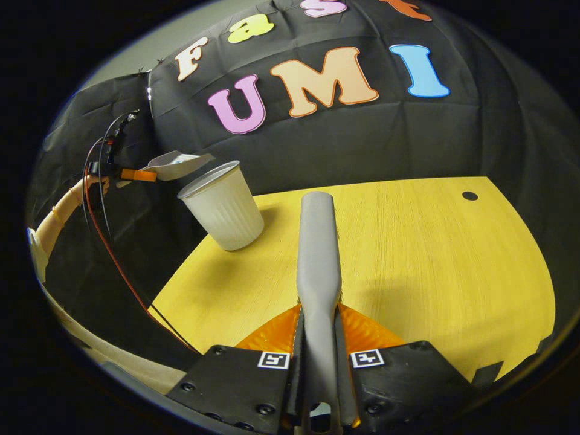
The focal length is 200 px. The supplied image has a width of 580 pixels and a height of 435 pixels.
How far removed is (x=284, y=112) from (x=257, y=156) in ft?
0.894

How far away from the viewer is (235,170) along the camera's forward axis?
529 millimetres

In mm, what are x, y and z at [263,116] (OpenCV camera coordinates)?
(-136, -503, 746)

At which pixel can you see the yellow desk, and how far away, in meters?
[444,260], 0.305 meters

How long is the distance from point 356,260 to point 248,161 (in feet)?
2.464

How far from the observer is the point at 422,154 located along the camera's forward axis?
63.2 centimetres

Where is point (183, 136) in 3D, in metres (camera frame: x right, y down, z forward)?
(-0.642, -0.530, 0.909)

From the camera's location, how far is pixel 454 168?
0.602 metres

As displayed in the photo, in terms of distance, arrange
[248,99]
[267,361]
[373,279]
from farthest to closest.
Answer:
[248,99]
[373,279]
[267,361]

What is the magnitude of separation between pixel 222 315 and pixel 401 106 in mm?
971

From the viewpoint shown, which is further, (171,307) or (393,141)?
(393,141)

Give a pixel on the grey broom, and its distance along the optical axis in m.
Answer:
(317,253), 0.140 m

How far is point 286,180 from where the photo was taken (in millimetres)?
922

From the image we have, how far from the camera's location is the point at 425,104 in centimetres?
49.0

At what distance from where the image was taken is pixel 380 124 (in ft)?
2.040

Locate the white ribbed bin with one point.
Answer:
[223, 205]

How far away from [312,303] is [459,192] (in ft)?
2.195

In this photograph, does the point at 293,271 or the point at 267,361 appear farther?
the point at 293,271

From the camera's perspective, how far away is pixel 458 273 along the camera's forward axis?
262mm

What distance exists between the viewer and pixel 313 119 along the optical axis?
27.47 inches
